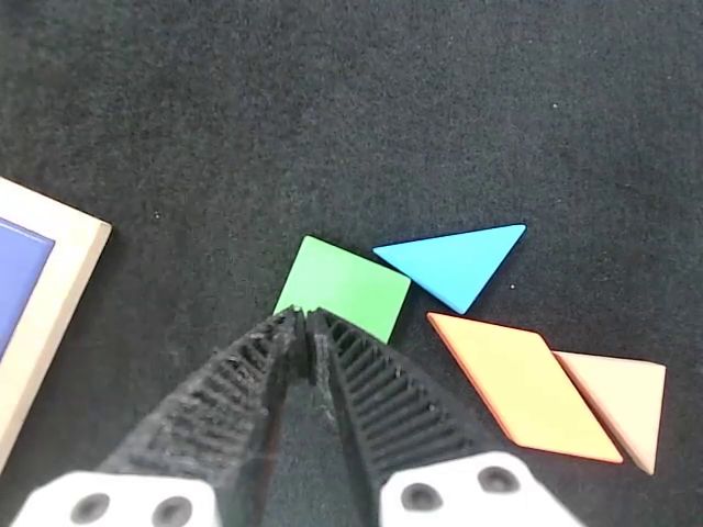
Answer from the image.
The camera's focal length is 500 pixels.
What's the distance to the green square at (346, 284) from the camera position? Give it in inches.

approx. 6.0 in

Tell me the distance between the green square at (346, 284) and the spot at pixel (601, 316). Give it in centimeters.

approx. 9.1 cm

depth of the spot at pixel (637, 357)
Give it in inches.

approx. 6.7 in

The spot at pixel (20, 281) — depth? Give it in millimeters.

approx. 149 mm

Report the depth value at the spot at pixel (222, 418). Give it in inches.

approx. 3.5 in

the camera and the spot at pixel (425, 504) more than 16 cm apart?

no

